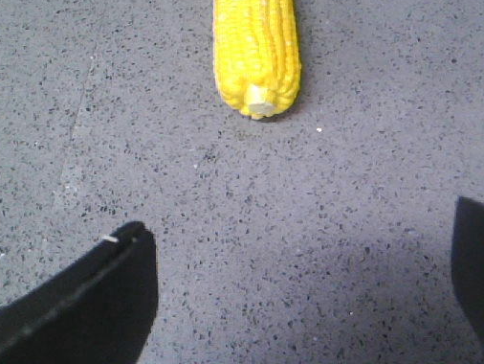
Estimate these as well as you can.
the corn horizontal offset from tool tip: 2.9 centimeters left
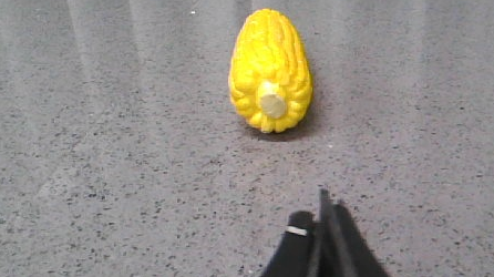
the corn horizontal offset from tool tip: 2.9 centimeters left
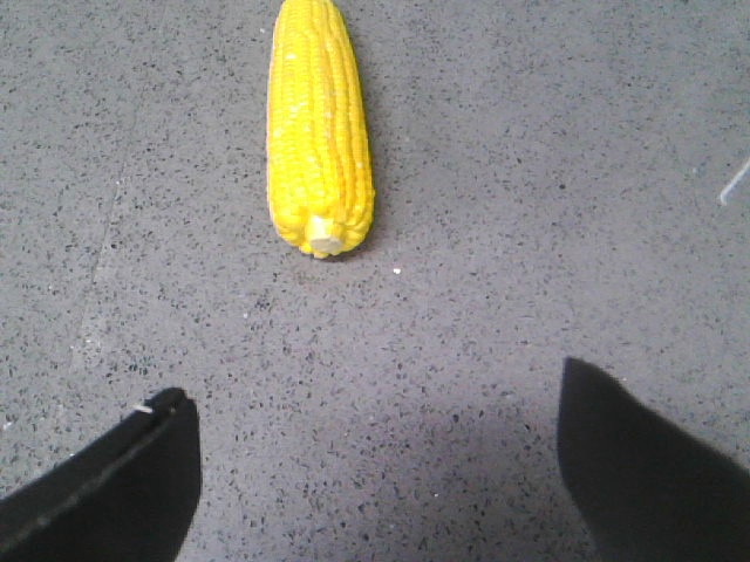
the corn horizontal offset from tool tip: 2.9 centimeters left
